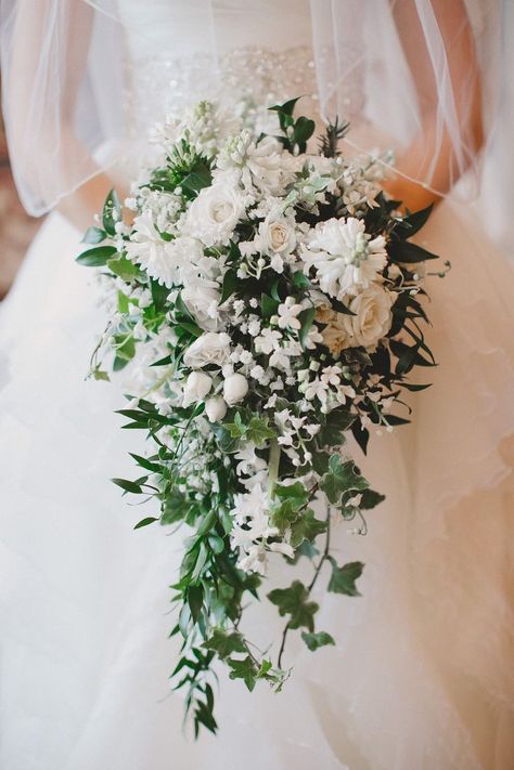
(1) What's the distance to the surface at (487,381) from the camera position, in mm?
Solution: 968 mm
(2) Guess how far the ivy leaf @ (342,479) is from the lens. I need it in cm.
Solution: 81.4 cm
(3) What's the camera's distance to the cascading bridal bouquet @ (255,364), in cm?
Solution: 83.1 cm
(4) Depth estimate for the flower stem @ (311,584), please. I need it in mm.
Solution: 920 mm
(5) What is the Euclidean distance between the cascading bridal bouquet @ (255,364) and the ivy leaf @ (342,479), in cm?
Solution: 13.1 cm
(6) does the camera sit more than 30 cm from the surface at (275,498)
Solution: yes
